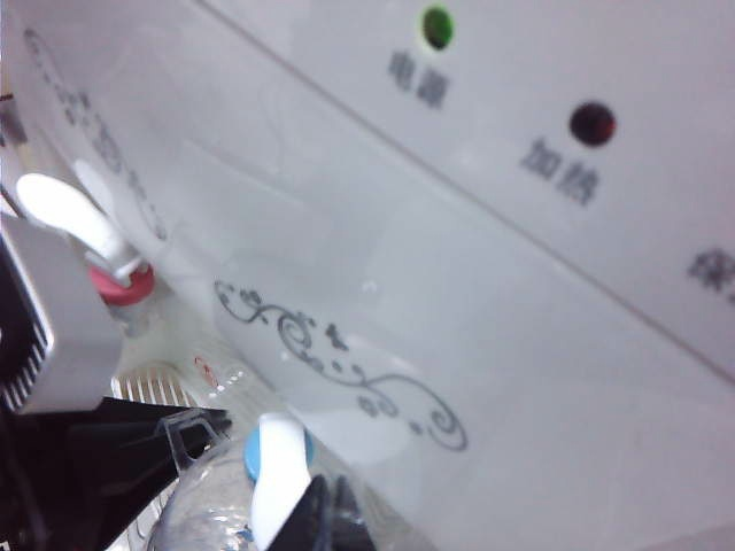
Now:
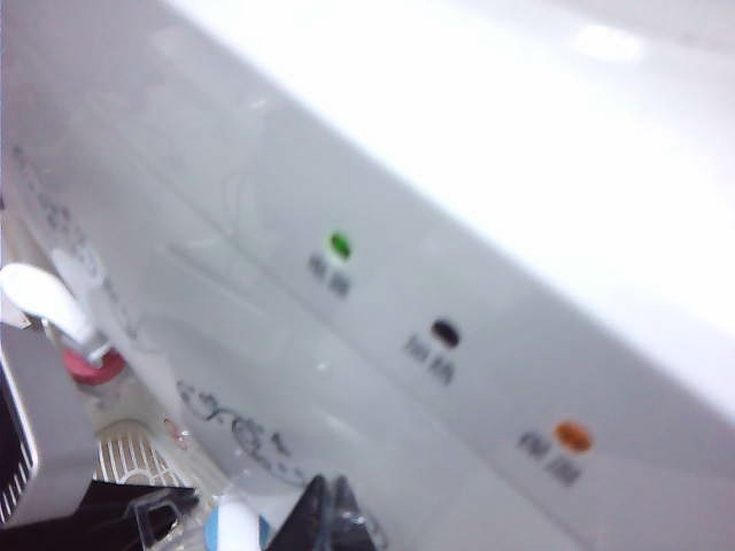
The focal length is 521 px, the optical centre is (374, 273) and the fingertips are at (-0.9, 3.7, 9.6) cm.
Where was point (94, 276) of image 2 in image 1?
[118, 173]
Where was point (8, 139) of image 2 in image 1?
[16, 19]
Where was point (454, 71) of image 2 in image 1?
out of view
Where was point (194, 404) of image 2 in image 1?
[234, 306]
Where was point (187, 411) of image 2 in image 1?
[226, 315]
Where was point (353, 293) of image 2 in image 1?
[453, 94]
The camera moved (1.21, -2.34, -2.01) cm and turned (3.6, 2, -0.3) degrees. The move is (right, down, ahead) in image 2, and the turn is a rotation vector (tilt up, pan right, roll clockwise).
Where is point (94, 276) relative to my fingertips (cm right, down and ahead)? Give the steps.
Same point in image 1: (118, 173)
Lens distortion: small
Without the rotation = (118, 173) rotated by (-3.6, -2, 0.3) degrees = (98, 204)
Disparity in y = 204 - 276 = -72 px
Pixels from centre = 204 - 273 = -69 px
Depth = (focal length * move down - pixels from centre * move ahead) / disparity = (521 * (-2.34) - (-69) * (-2.01)) / (-72) = (-1219.14 - 138.69) / (-72) = -1357.83 / (-72) = 18.9 cm
Right of the camera = (x - centre x) * depth / focal length = (94 - 374) * 18.9 / 521 = -10.2 cm
Down from the camera = (y - centre y) * depth / focal length = (276 - 273) * 18.9 / 521 = 0.1 cm
Offset = (right, down, depth) - fingertips = (-10.2, 0.1, 18.9) - (-0.9, 3.7, 9.6) = (-9.3, -3.6, 9.3) cm
Is that point where the fingertips would close? no
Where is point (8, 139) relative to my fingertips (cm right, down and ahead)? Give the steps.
Same point in image 1: (16, 19)
Lens distortion: small
Without the rotation = (16, 19) rotated by (-3.6, -2, 0.3) degrees = (1, 51)
Disparity in y = 51 - 139 = -88 px
Pixels from centre = 51 - 273 = -222 px
Depth = (focal length * move down - pixels from centre * move ahead) / disparity = (521 * (-2.34) - (-222) * (-2.01)) / (-88) = (-1219.14 - 446.22) / (-88) = -1665.36 / (-88) = 18.9 cm
Right of the camera = (x - centre x) * depth / focal length = (8 - 374) * 18.9 / 521 = -13.3 cm
Down from the camera = (y - centre y) * depth / focal length = (139 - 273) * 18.9 / 521 = -4.9 cm
Offset = (right, down, depth) - fingertips = (-13.3, -4.9, 18.9) - (-0.9, 3.7, 9.6) = (-12.4, -8.6, 9.3) cm
Is that point where the fingertips would close? no
